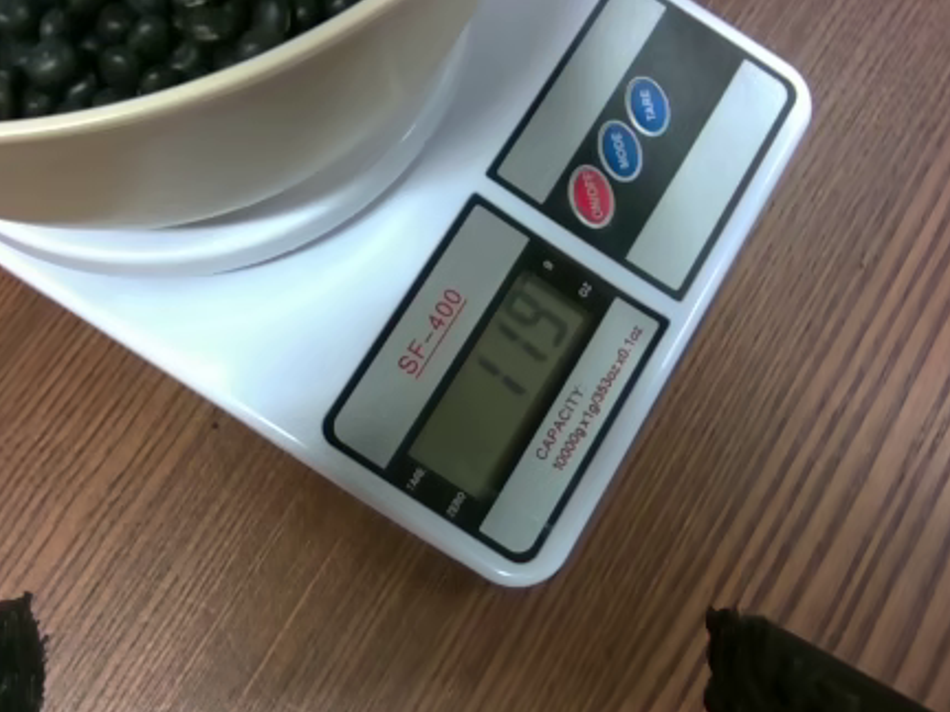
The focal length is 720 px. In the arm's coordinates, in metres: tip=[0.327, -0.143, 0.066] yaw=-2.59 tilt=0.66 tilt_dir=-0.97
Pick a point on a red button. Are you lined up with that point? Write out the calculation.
Red button: at (592, 194)
Spot straight below the gripper: (400, 600)
Gap right in the image ≈ 0.046 m
Gap up in the image ≈ 0.096 m
Image right, in the arm's axes = (cos(yaw), sin(yaw)) = (cos(-2.59), sin(-2.59)) = (-0.852, -0.524)
Image up, in the arm's axes = (-sin(yaw), cos(yaw)) = (0.524, -0.852)
Move = gap right × image right + gap up × image up = 0.046 × (-0.852, -0.524) + 0.096 × (0.524, -0.852) = (0.011, -0.106) m
New position = tip + move = (0.327, -0.143) + (0.011, -0.106) = (0.338, -0.249) m
Distance to move = √(0.011² + (-0.106)²) = 0.107 m
Lined up (within 0.02 m)? 0.107 ≥ 0.02, so no
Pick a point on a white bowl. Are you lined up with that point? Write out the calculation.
White bowl: at (177, 157)
Spot straight below the gripper: (400, 600)
Gap right in the image ≈ -0.028 m
Gap up in the image ≈ 0.064 m
Image right, in the arm's axes = (cos(yaw), sin(yaw)) = (cos(-2.59), sin(-2.59)) = (-0.852, -0.524)
Image up, in the arm's axes = (-sin(yaw), cos(yaw)) = (0.524, -0.852)
Move = gap right × image right + gap up × image up = -0.028 × (-0.852, -0.524) + 0.064 × (0.524, -0.852) = (0.057, -0.040) m
New position = tip + move = (0.327, -0.143) + (0.057, -0.040) = (0.384, -0.183) m
Distance to move = √(0.057² + (-0.040)²) = 0.070 m
Lined up (within 0.02 m)? 0.070 ≥ 0.02, so no
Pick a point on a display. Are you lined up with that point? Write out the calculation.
Display: at (509, 372)
Spot straight below the gripper: (400, 600)
Gap right in the image ≈ 0.025 m
Gap up in the image ≈ 0.052 m
Image right, in the arm's axes = (cos(yaw), sin(yaw)) = (cos(-2.59), sin(-2.59)) = (-0.852, -0.524)
Image up, in the arm's axes = (-sin(yaw), cos(yaw)) = (0.524, -0.852)
Move = gap right × image right + gap up × image up = 0.025 × (-0.852, -0.524) + 0.052 × (0.524, -0.852) = (0.006, -0.057) m
New position = tip + move = (0.327, -0.143) + (0.006, -0.057) = (0.333, -0.200) m
Distance to move = √(0.006² + (-0.057)²) = 0.057 m
Lined up (within 0.02 m)? 0.057 ≥ 0.02, so no
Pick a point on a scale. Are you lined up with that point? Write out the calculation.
Scale: at (429, 317)
Spot straight below the gripper: (400, 600)
Gap right in the image ≈ 0.007 m
Gap up in the image ≈ 0.064 m
Image right, in the arm's axes = (cos(yaw), sin(yaw)) = (cos(-2.59), sin(-2.59)) = (-0.852, -0.524)
Image up, in the arm's axes = (-sin(yaw), cos(yaw)) = (0.524, -0.852)
Move = gap right × image right + gap up × image up = 0.007 × (-0.852, -0.524) + 0.064 × (0.524, -0.852) = (0.028, -0.058) m
New position = tip + move = (0.327, -0.143) + (0.028, -0.058) = (0.355, -0.201) m
Distance to move = √(0.028² + (-0.058)²) = 0.064 m
Lined up (within 0.02 m)? 0.064 ≥ 0.02, so no
